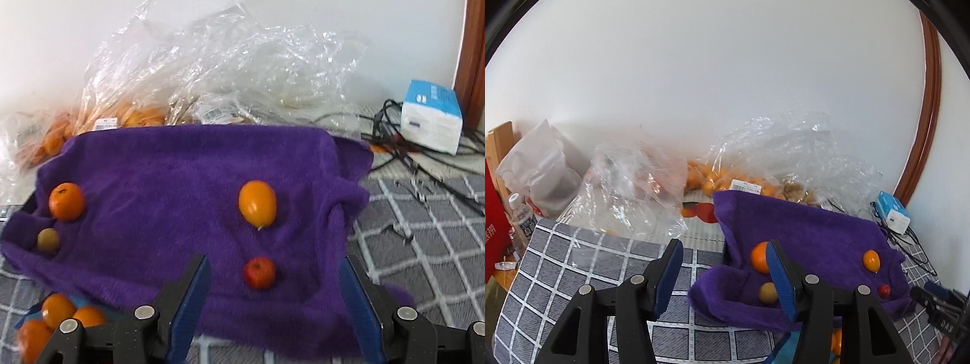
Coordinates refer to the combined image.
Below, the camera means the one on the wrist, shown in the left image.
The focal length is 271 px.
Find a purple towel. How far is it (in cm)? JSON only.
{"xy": [180, 178], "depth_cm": 27.6}
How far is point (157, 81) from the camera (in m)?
0.353
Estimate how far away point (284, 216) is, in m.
0.234
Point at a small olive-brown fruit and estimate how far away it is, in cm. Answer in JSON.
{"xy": [48, 239], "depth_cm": 18.7}
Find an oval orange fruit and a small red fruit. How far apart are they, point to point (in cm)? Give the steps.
Oval orange fruit: pixel (258, 203), depth ≈ 21.5 cm
Small red fruit: pixel (260, 273), depth ≈ 17.4 cm
Gap across the image ≈ 4.5 cm
Depth gap = 21.5 − 17.4 = 4.1 cm
Straight-line distance = √(gap across the image² + depth gap²) = √(4.5² + 4.1²) = 6.1 cm
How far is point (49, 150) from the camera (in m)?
0.326
